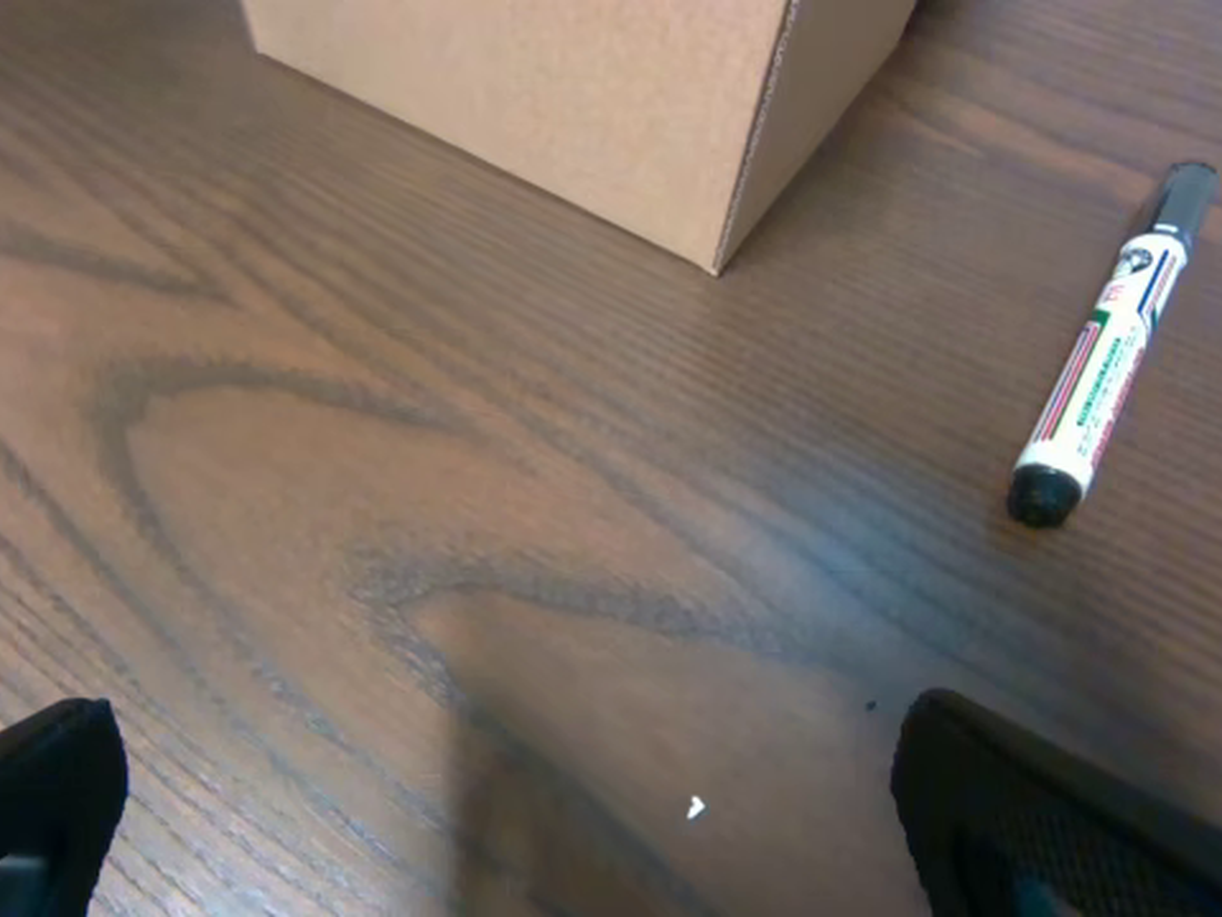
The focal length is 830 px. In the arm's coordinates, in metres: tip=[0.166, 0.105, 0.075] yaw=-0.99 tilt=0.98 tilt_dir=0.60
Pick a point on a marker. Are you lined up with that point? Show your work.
Marker: pixel (1062, 449)
Going straight down, the gripper lands at: (513, 846)
Error right in the picture ≈ 0.129 m
Error up in the picture ≈ 0.083 m
Picture right, in the arm's axes = (cos(yaw), sin(yaw)) = (cos(-0.99), sin(-0.99)) = (0.549, -0.836)
Picture up, in the arm's axes = (-sin(yaw), cos(yaw)) = (0.836, 0.549)
Move = error right × picture right + error up × picture up = 0.129 × (0.549, -0.836) + 0.083 × (0.836, 0.549) = (0.140, -0.062) m
New position = tip + move = (0.166, 0.105) + (0.140, -0.062) = (0.306, 0.043) m
Length of the move = √(0.140² + (-0.062)²) = 0.153 m
Lined up (within 0.02 m)? 0.153 ≥ 0.02, so no
